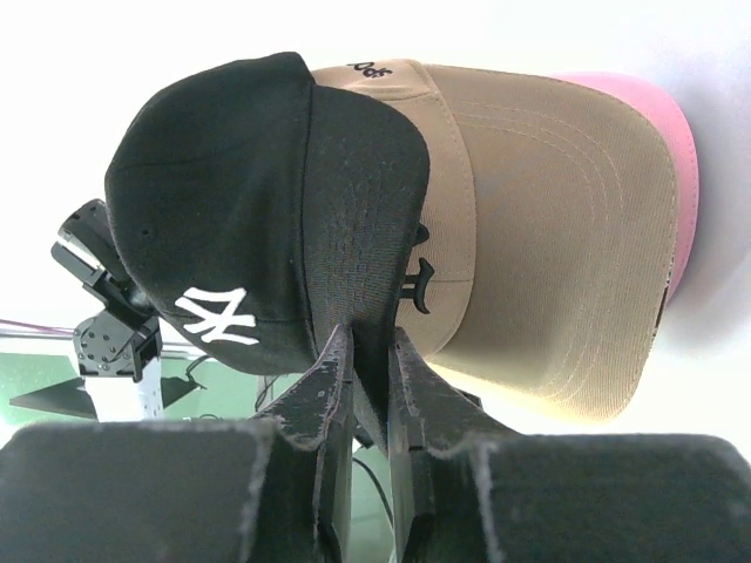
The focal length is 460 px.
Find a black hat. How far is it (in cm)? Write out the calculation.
Location: (266, 188)
Edges: (217, 359), (342, 91)
Apparent size = sqrt((342 - 217)^2 + (359 - 91)^2) = 296 px
Actual size: about 11.7 cm
Depth = focal length * actual size / apparent size = 460 * 11.7 / 296 = 18.2 cm
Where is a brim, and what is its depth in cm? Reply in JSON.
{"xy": [369, 161], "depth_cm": 15.5}
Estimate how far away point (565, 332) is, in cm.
18.5
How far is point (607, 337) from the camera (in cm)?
17.4
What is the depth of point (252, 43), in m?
0.55
